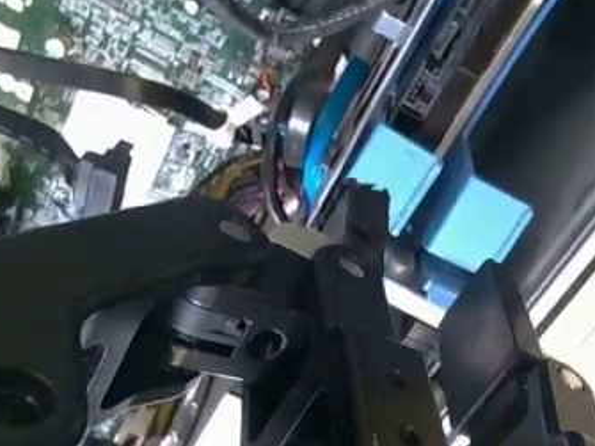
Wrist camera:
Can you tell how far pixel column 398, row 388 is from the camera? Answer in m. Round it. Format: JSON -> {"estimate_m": 0.09}
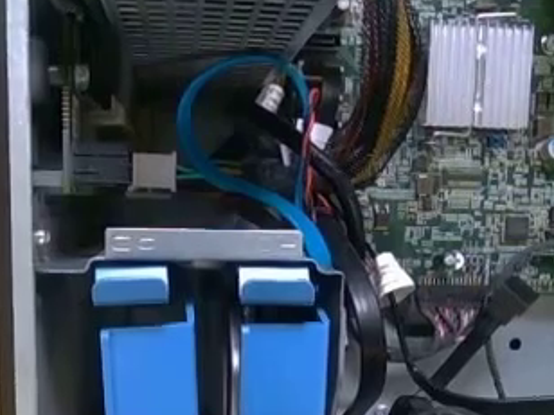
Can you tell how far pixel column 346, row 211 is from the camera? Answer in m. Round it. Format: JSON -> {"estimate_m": 0.22}
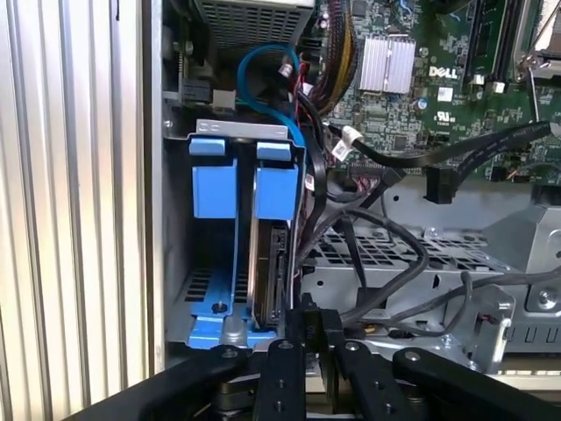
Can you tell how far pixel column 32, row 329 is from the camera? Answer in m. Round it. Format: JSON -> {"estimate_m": 0.34}
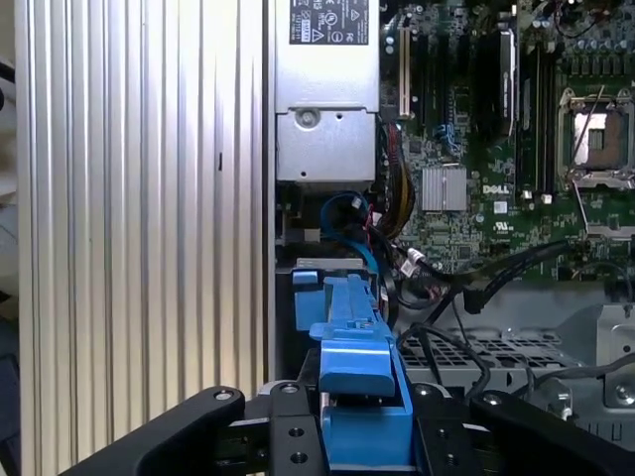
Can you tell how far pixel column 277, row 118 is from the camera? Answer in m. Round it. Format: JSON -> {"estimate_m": 0.25}
